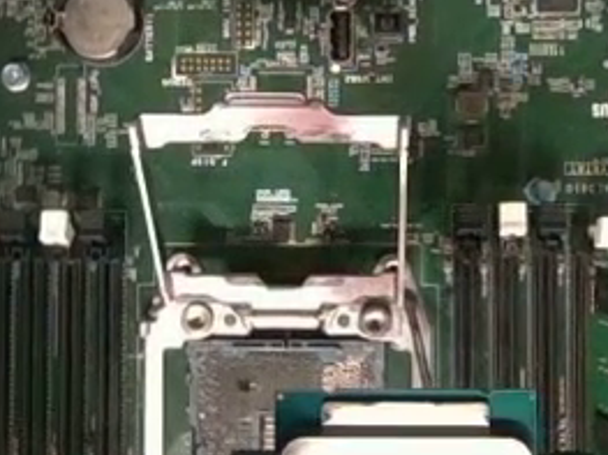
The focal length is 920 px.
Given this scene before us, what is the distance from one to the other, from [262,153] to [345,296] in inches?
1.73

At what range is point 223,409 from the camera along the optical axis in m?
0.25

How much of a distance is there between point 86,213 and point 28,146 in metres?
0.03

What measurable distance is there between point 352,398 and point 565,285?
95 mm

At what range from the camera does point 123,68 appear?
0.25 m

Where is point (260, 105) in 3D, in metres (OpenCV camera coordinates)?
(-0.011, -0.033, 0.242)

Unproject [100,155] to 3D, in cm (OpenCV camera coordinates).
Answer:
(-5.4, -2.0, 24.9)

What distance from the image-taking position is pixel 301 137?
24.0 centimetres

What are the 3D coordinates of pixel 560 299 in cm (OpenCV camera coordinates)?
(6.7, 1.8, 23.8)

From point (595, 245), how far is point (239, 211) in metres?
0.09

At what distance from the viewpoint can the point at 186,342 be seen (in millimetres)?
246

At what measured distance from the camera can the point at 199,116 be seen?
24.5cm

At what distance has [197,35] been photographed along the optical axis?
0.25m

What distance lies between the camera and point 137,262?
0.820 ft

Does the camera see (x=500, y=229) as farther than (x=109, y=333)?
No

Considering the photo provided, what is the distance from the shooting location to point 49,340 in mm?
252

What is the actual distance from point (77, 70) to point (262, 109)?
0.170 feet

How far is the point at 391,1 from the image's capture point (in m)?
0.24

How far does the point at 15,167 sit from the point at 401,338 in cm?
11.3
